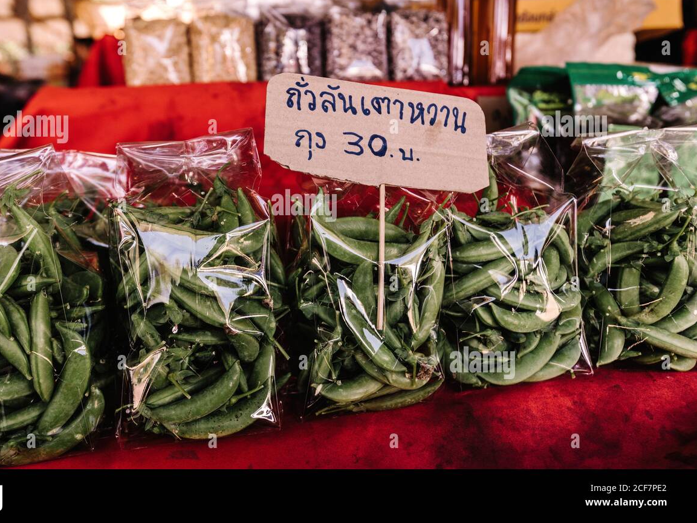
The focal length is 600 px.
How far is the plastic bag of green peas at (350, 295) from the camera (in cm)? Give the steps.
Edges: (368, 189), (368, 411)
Actual span ≈ 17.7 cm
Span in pixels = 411 - 189 = 222 px
Depth = focal length × actual span / span in pixels = 600 × 17.7 / 222 = 47.8 cm
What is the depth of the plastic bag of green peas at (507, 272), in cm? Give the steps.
Edges: (493, 132), (518, 383)
Actual span ≈ 21.3 cm
Span in pixels = √((518 - 493)² + (383 - 132)²) = 252 px
Depth = focal length × actual span / span in pixels = 600 × 21.3 / 252 = 50.7 cm
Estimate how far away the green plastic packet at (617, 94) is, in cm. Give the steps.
Edges: (569, 83), (658, 93)
Actual span ≈ 11.2 cm
Span in pixels = √((658 - 569)² + (93 - 83)²) = 90 px
Depth = focal length × actual span / span in pixels = 600 × 11.2 / 90 = 74.7 cm
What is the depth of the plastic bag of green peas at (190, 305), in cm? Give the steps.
Edges: (199, 136), (213, 442)
Actual span ≈ 23.1 cm
Span in pixels = √((213 - 199)² + (442 - 136)²) = 306 px
Depth = focal length × actual span / span in pixels = 600 × 23.1 / 306 = 45.3 cm
